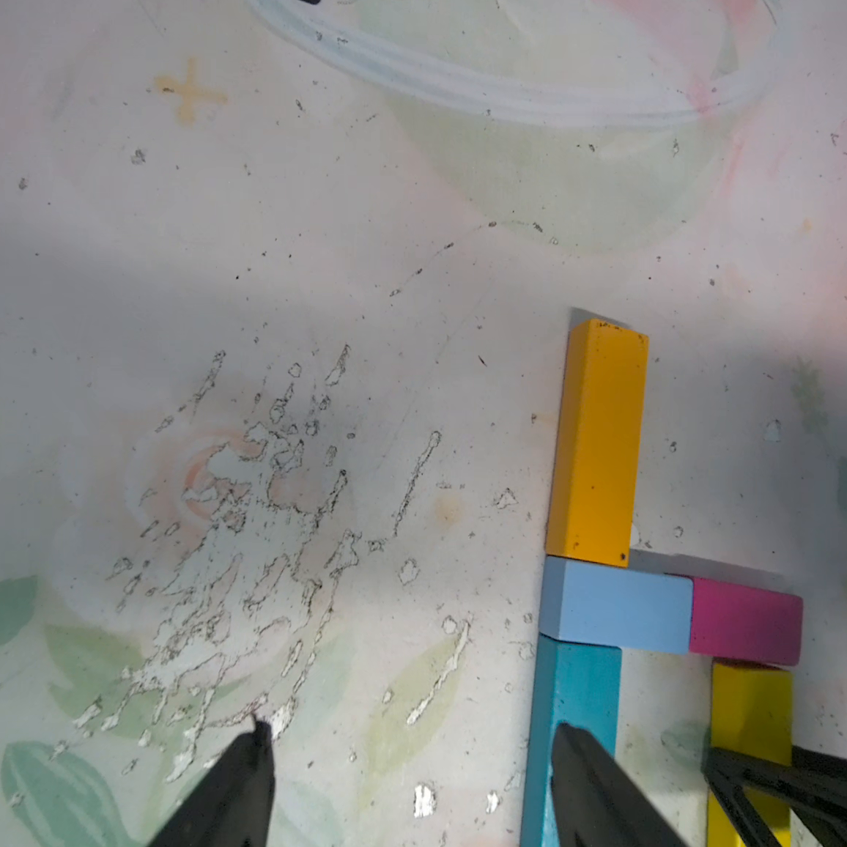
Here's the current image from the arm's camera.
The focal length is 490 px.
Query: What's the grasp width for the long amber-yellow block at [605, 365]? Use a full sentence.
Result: The physical width of the long amber-yellow block at [605, 365] comes out to 3 centimeters.
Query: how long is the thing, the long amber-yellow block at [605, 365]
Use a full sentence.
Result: The real-world length of the long amber-yellow block at [605, 365] comes to approximately 9 centimeters.
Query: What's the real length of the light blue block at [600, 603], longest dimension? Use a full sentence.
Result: The span of the light blue block at [600, 603] along its longest direction is 6 centimeters.
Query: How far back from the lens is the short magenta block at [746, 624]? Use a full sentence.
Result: The depth of the short magenta block at [746, 624] is 21 centimeters.
